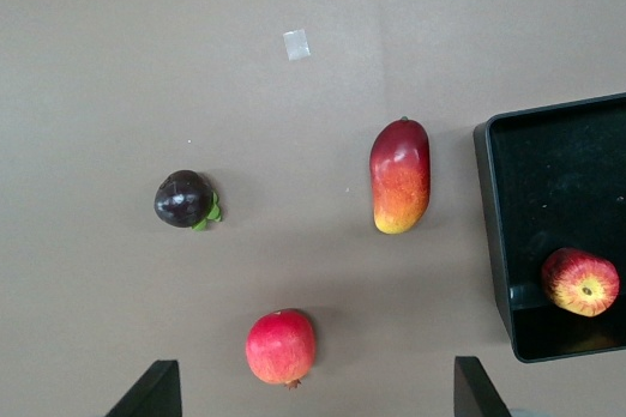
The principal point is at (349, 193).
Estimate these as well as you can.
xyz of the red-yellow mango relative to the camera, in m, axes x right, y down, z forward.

(0.050, -0.017, 0.467)

